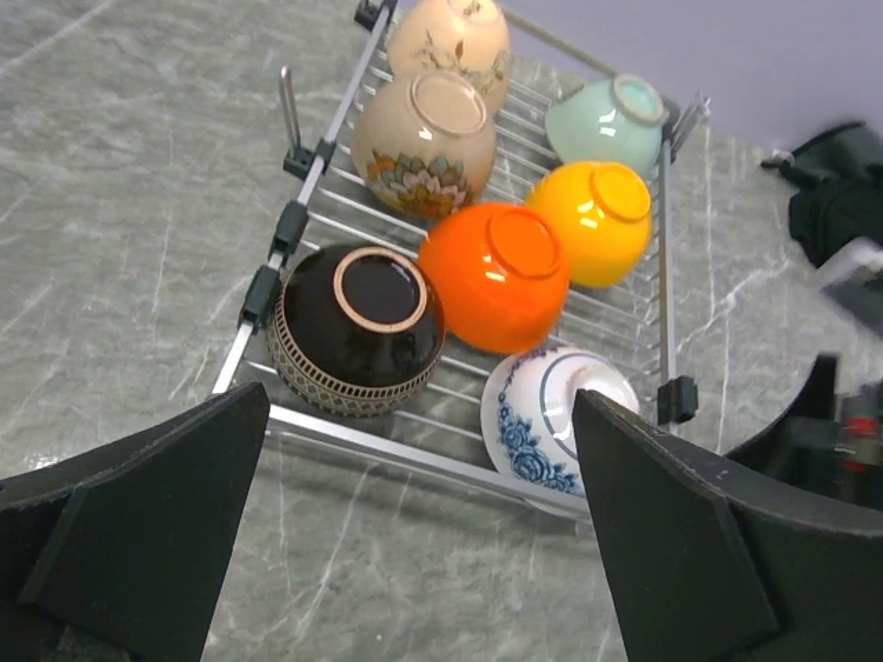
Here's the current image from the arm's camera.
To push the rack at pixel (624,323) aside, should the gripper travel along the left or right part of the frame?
right
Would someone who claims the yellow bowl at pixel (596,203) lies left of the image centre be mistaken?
yes
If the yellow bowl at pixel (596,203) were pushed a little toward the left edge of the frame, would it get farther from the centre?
no
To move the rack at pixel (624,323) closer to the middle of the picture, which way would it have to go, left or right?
left
